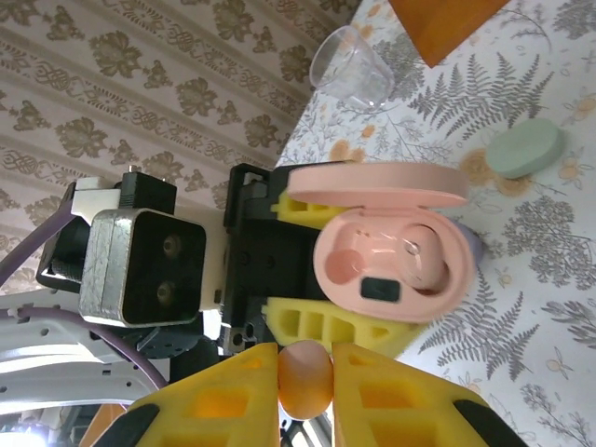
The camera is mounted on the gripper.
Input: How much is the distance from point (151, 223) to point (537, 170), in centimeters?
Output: 32.9 centimeters
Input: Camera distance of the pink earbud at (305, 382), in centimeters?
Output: 8.3 centimeters
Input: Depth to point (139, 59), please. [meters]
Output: 0.565 meters
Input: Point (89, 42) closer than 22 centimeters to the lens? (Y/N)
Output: N
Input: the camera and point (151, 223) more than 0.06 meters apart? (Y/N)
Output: Y
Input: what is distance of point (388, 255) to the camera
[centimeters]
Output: 13.1 centimeters
